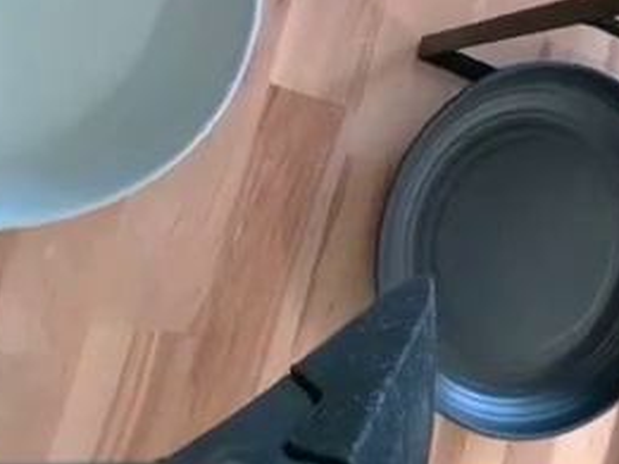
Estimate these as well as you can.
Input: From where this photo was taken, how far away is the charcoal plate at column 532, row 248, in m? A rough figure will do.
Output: about 0.41 meters
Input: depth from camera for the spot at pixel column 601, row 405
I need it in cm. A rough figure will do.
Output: about 41 centimeters
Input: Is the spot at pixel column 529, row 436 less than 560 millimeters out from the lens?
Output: yes
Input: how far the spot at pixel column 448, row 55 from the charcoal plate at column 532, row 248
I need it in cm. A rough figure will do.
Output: about 12 centimeters
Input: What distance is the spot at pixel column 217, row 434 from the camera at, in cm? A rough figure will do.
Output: about 7 centimeters
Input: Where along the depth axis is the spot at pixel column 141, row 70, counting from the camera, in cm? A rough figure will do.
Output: about 34 centimeters
